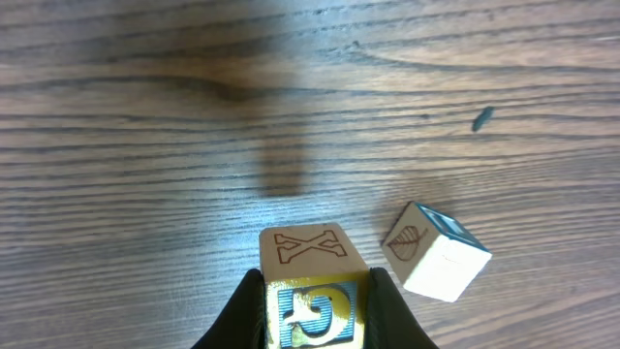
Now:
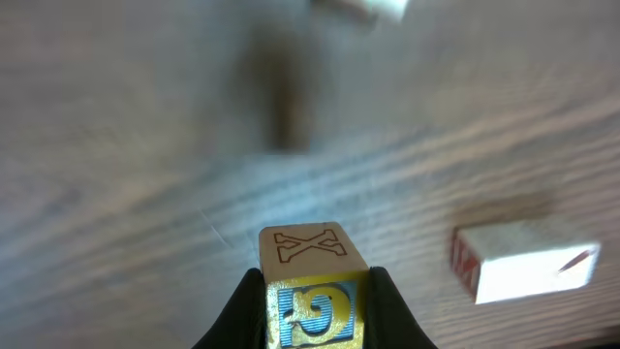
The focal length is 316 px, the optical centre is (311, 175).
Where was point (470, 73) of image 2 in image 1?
[478, 289]
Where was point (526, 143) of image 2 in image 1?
[509, 326]
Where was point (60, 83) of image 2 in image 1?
[160, 306]
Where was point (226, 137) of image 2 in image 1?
hidden
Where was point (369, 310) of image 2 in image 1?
on the gripper
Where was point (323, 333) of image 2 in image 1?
moved
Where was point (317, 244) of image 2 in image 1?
on the gripper
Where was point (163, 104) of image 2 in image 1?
hidden
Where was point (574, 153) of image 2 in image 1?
[541, 329]
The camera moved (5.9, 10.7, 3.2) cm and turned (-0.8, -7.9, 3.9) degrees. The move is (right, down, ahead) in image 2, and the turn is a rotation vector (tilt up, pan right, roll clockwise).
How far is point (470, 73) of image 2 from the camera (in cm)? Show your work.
Match in image 1: (478, 289)
Lens distortion: small
With the camera's turn undone = (478, 289) rotated by (0.8, 7.9, -3.9) degrees = (546, 280)
Parallax in y = 280 - 73 = 207 px
Pixels from centre = 280 - 175 = 105 px
Depth = (focal length * move down - pixels from centre * move ahead) / parallax = (316 * 10.7 - 105 * 3.2) / 207 = (3381.2 - 336) / 207 = 3045.2 / 207 = 14.7 cm
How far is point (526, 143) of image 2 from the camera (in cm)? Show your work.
Match in image 1: (509, 326)
Lens distortion: small
With the camera's turn undone = (509, 326) rotated by (0.8, 7.9, -3.9) degrees = (585, 320)
Parallax in y = 320 - 143 = 177 px
Pixels from centre = 320 - 175 = 145 px
Depth = (focal length * move down - pixels from centre * move ahead) / parallax = (316 * 10.7 - 145 * 3.2) / 177 = (3381.2 - 464) / 177 = 2917.2 / 177 = 16.5 cm
